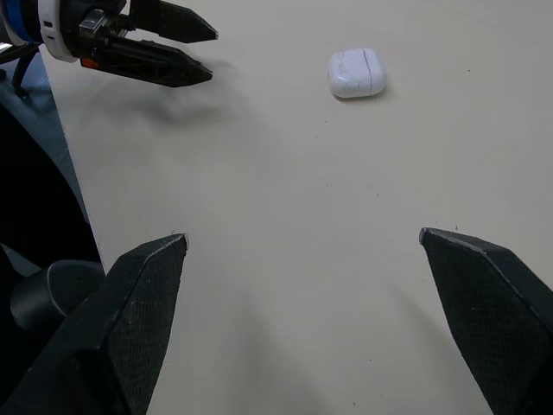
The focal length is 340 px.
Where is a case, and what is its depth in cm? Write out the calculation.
Location: (356, 73)
Endpoints: (329, 77), (384, 69)
Size in pixels = √((384 − 329)² + (77 − 69)²) = 56 px
Real size ≈ 4.2 cm
Depth = focal length × real size / size in pixels = 340 × 4.2 / 56 = 25.5 cm
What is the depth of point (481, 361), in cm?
7.4
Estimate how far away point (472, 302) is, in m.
0.077
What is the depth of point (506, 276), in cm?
6.7
